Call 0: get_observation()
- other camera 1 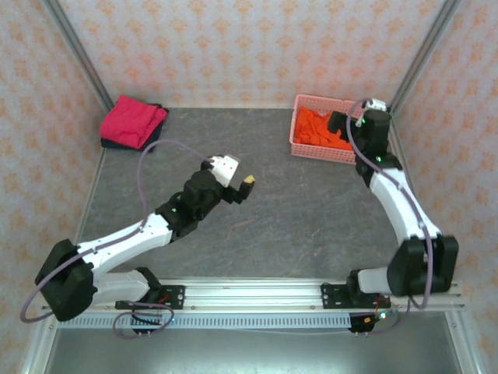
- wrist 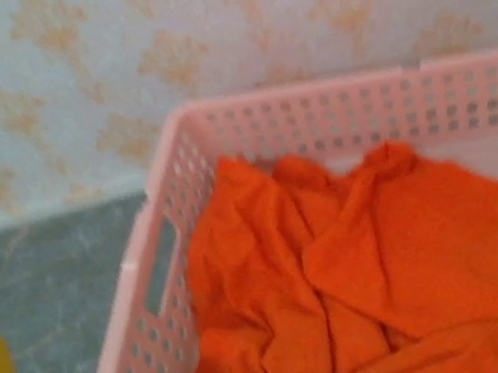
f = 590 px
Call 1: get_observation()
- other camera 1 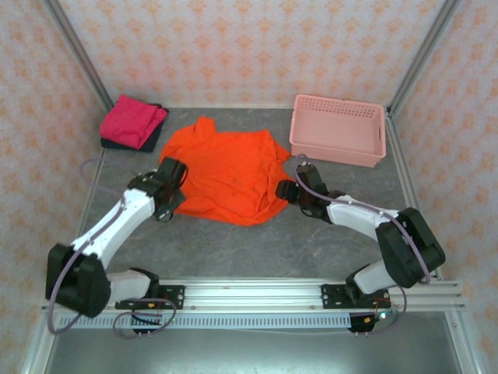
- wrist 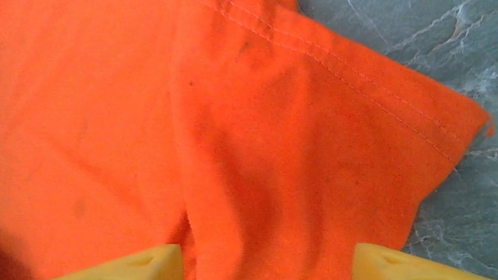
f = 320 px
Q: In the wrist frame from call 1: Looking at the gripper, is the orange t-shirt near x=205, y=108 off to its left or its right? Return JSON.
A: {"estimate": "left"}
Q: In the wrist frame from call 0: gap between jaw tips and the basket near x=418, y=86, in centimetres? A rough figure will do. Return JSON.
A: {"estimate_cm": 34}
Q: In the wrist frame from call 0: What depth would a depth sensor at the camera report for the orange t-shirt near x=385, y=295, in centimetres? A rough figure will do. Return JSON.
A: {"estimate_cm": 36}
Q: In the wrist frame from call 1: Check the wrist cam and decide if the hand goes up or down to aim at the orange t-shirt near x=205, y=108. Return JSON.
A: {"estimate": "up"}
